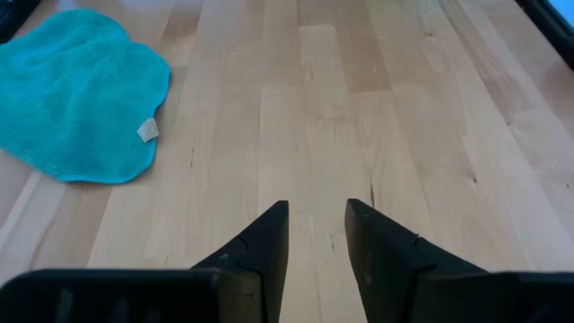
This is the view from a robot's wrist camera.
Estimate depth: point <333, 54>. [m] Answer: 0.349 meters
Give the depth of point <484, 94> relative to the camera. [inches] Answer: 11.6 inches
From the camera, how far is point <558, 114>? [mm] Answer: 273 millimeters
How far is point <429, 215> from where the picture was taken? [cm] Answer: 23.0 centimeters
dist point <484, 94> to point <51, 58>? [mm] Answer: 518 millimeters
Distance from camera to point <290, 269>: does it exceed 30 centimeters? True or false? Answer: false
